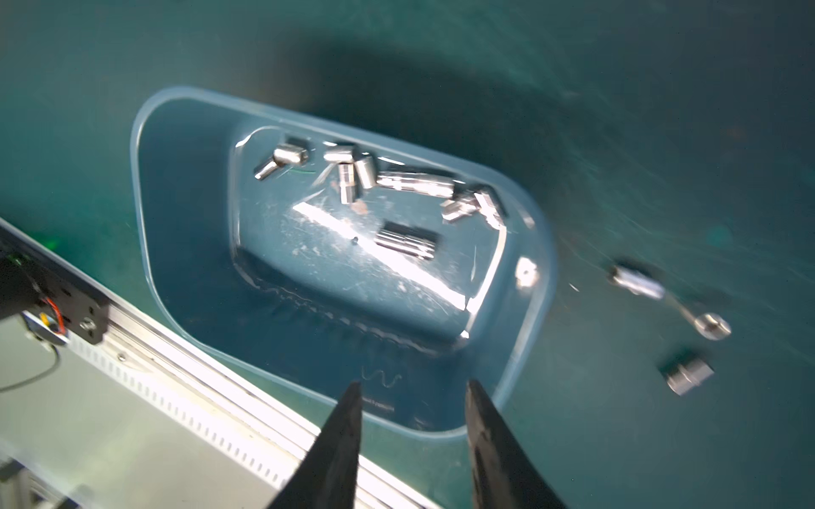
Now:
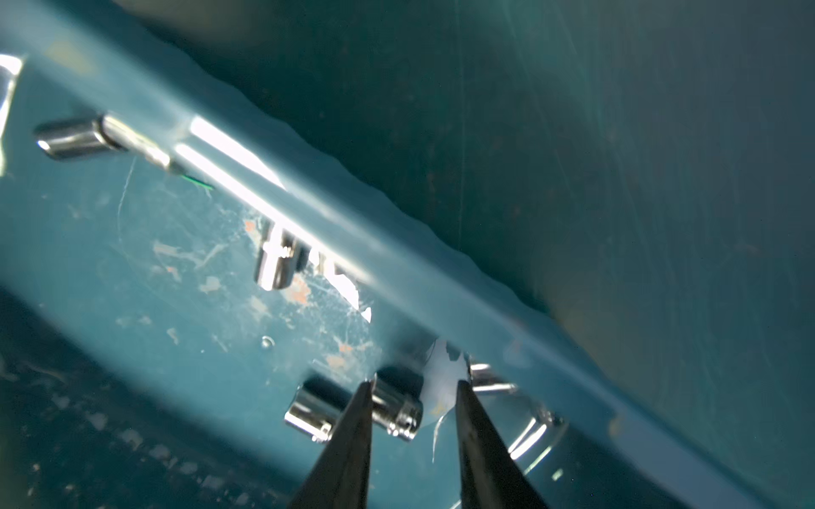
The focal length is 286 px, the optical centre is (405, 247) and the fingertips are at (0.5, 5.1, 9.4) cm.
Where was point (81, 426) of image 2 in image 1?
[294, 306]
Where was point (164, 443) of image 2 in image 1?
[326, 308]
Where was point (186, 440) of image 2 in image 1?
[334, 305]
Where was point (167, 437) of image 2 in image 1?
[326, 305]
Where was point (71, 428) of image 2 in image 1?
[290, 307]
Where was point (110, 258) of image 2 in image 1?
[284, 221]
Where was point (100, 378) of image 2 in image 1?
[293, 284]
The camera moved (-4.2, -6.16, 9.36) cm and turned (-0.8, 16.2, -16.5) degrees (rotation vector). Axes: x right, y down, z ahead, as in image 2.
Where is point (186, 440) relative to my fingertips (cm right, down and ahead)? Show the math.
Same point in image 1: (334, 305)
Lens distortion: small
Corrected for the turn = (334, 305) rotated by (0.8, -16.2, 16.5) degrees = (225, 270)
Parallax in y = 270 - 440 = -170 px
Pixels from centre = 270 - 247 = 23 px
Depth = (focal length * move down - pixels from centre * move ahead) / parallax = (286 * (-6.16) - 23 * 9.36) / (-170) = (-1761.76 - 215.28) / (-170) = -1977.04 / (-170) = 11.6 cm
Right of the camera: about -8.9 cm
Down from the camera: about 7.4 cm
From the fingertips = (right, down, depth) - fingertips = (-8.9, 7.4, 11.6) - (0.5, 5.1, 9.4) = (-9.4, 2.3, 2.2) cm
Between the fingers? no
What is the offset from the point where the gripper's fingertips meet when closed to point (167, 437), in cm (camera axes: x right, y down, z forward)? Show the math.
Same point in image 1: (326, 305)
Lens distortion: small
Corrected for the turn = (326, 305) rotated by (0.8, -16.2, 16.5) degrees = (215, 268)
Parallax in y = 268 - 437 = -169 px
Pixels from centre = 268 - 247 = 21 px
Depth = (focal length * move down - pixels from centre * move ahead) / parallax = (286 * (-6.16) - 21 * 9.36) / (-169) = (-1761.76 - 196.56) / (-169) = -1958.32 / (-169) = 11.6 cm
Right of the camera: about -9.7 cm
Down from the camera: about 7.2 cm
From the fingertips = (right, down, depth) - fingertips = (-9.7, 7.2, 11.6) - (0.5, 5.1, 9.4) = (-10.2, 2.1, 2.2) cm
Between the fingers? no
